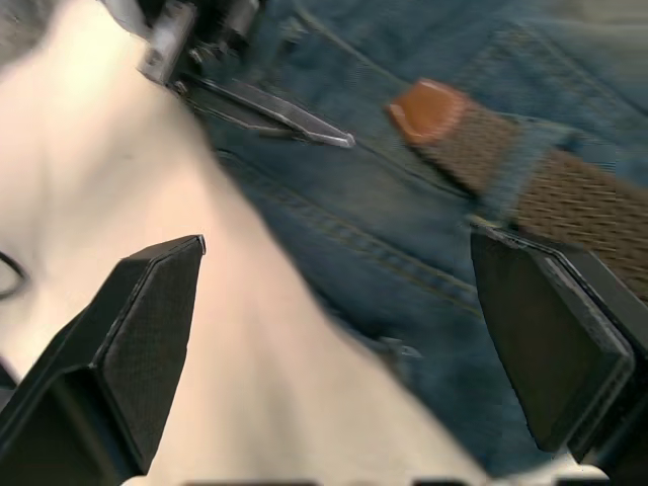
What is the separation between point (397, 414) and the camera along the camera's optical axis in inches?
6.44

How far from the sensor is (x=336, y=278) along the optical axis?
0.193 meters

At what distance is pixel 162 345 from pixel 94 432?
0.061ft

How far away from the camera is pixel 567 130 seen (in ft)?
0.554

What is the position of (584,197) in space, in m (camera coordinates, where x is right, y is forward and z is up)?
(0.100, 0.148, 0.015)

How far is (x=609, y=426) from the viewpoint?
0.060 metres

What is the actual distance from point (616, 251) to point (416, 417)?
9.7 centimetres

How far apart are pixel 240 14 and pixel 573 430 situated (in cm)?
20.1

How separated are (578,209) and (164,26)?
17.7cm

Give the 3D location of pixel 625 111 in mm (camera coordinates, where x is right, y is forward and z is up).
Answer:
(128, 163, 53)

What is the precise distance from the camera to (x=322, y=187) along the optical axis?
213mm

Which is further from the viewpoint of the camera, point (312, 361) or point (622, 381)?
point (312, 361)

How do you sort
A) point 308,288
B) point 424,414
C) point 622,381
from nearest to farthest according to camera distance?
point 622,381
point 424,414
point 308,288

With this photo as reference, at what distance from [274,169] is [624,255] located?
0.170m

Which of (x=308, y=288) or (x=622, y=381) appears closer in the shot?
(x=622, y=381)

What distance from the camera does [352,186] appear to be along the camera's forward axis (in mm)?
205

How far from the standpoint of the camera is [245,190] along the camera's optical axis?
0.782 ft

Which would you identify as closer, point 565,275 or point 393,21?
point 565,275

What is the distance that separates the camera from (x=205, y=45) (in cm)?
17.2

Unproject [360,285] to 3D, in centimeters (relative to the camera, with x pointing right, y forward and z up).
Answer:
(1.8, 18.5, -2.2)

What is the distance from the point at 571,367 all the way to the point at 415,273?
0.358ft

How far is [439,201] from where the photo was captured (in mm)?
182

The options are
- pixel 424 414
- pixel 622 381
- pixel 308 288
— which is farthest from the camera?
pixel 308 288
